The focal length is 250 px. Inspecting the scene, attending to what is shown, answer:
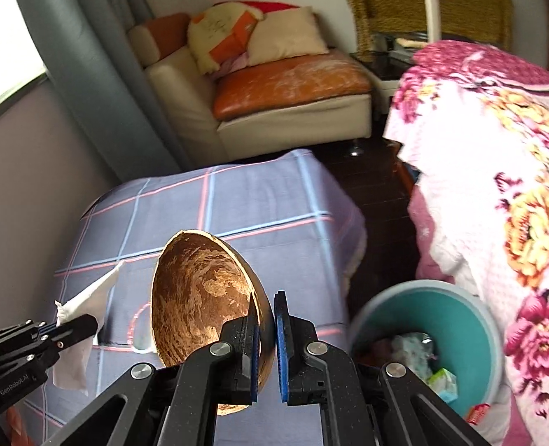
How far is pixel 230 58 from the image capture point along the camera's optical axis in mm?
1098

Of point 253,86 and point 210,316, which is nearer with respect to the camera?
point 210,316

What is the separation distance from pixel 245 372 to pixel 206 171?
1.487 feet

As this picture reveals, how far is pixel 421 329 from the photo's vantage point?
14.74 inches

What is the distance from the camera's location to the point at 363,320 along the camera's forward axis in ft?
0.962

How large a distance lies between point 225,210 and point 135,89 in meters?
0.698

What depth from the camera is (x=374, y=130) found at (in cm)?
120.7

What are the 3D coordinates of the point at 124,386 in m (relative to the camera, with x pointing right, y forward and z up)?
(-0.042, 0.051, -0.046)

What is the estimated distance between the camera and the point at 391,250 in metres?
0.852

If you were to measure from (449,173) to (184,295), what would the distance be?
0.455 meters

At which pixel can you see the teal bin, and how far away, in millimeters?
[473, 301], 256 millimeters

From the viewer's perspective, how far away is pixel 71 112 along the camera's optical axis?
588 millimetres

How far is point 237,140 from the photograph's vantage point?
101.8cm

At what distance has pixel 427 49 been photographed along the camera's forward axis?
446 mm

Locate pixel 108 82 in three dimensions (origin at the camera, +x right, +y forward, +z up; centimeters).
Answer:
(-53.5, 60.1, 47.0)

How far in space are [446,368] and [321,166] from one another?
43.7cm

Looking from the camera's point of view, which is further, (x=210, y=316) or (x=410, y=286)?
(x=410, y=286)

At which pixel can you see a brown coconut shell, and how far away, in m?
[197,297], 0.157 m

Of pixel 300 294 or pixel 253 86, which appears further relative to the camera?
pixel 253 86
